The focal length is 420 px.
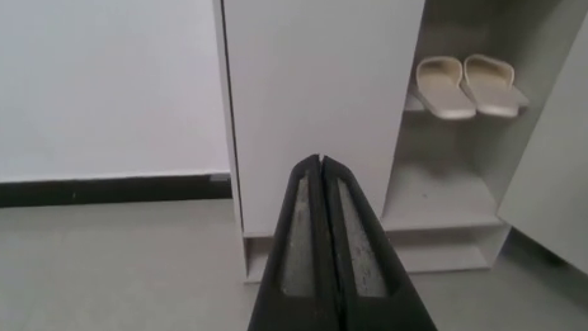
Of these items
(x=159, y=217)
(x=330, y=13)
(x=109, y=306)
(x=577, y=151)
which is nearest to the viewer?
(x=330, y=13)

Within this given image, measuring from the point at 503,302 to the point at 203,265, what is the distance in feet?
1.956

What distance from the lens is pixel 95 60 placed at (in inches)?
30.87

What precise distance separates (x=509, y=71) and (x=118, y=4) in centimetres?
67.4

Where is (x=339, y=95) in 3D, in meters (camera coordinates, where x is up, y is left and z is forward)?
(0.094, -0.061, 0.570)

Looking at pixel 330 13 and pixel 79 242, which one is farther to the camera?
pixel 79 242

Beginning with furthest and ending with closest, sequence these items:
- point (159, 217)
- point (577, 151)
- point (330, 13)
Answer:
1. point (159, 217)
2. point (577, 151)
3. point (330, 13)

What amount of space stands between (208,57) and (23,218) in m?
0.577

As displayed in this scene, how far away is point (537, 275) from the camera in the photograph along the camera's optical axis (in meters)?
0.845

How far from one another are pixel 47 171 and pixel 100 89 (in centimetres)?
25.7

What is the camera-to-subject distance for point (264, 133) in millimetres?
589

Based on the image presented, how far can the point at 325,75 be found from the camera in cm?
54.9

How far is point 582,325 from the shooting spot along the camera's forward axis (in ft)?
2.494

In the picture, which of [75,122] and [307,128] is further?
[75,122]

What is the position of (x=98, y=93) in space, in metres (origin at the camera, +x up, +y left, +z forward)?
(0.143, 0.388, 0.824)

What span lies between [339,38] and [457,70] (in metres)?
0.282

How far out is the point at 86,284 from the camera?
801mm

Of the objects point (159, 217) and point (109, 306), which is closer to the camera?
point (109, 306)

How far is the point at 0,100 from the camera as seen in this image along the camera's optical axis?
812 mm

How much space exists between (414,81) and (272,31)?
319 mm

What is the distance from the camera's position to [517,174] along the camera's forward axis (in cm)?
69.8

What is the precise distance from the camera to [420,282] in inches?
32.40

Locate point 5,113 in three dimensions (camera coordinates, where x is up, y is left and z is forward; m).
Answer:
(0.105, 0.582, 0.829)
